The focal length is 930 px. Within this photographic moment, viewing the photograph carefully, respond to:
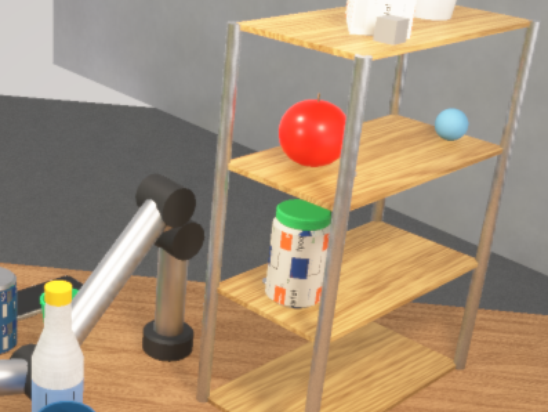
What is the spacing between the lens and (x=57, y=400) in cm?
103.7

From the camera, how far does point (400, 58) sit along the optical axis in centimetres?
134.4

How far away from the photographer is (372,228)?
55.50 inches

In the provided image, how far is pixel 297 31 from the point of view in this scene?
104.7 centimetres
